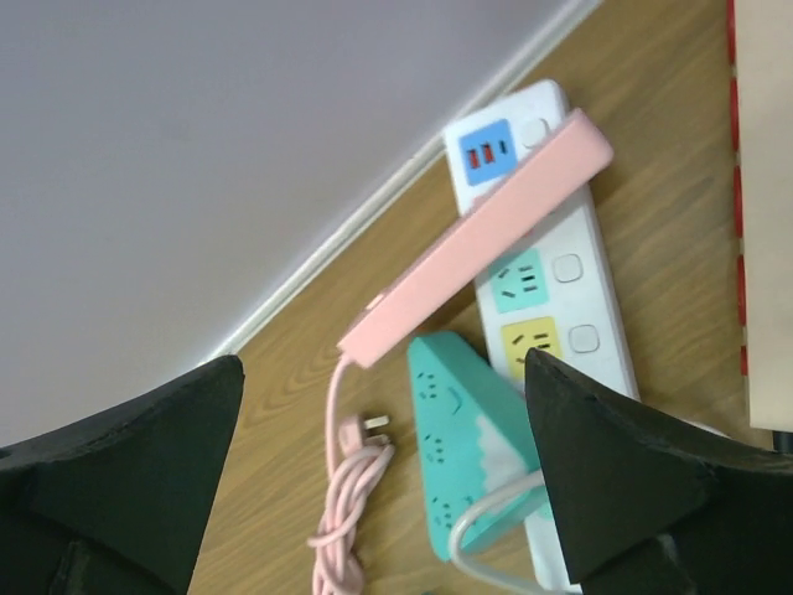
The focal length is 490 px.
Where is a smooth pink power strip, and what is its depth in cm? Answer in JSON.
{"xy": [576, 151], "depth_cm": 24.4}
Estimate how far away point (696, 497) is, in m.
0.07
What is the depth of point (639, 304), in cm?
29.8
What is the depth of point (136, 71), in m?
0.22
